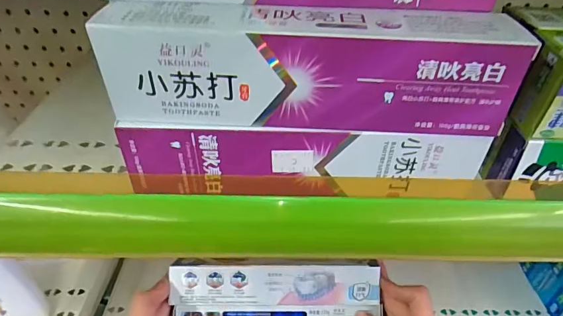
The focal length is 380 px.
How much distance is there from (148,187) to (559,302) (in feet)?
1.488

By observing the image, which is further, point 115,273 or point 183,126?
point 115,273

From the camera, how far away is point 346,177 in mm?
219

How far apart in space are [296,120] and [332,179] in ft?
0.151

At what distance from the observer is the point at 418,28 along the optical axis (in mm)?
175

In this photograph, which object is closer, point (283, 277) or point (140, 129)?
point (140, 129)

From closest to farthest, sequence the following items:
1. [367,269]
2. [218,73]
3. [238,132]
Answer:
[218,73] < [238,132] < [367,269]

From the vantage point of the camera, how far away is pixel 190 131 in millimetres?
200

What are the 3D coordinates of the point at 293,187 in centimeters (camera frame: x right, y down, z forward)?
(0.7, 1.8, 22.4)

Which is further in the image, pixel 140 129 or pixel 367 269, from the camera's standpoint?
pixel 367 269

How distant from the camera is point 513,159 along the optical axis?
21.4cm

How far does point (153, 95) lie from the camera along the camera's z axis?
0.624 ft

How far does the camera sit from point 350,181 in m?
0.221

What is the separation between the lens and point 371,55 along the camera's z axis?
0.172 m

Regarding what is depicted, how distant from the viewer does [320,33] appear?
0.170 metres

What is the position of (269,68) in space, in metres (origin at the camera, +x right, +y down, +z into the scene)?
(-0.005, -0.042, 0.178)

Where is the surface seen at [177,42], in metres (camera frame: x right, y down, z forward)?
(-0.047, -0.052, 0.173)

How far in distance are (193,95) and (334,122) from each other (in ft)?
0.238

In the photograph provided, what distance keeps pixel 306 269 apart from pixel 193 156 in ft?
0.654

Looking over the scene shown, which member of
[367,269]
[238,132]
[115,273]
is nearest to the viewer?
[238,132]

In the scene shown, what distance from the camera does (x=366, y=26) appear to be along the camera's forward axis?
0.175 metres

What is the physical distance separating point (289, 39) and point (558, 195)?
0.190m
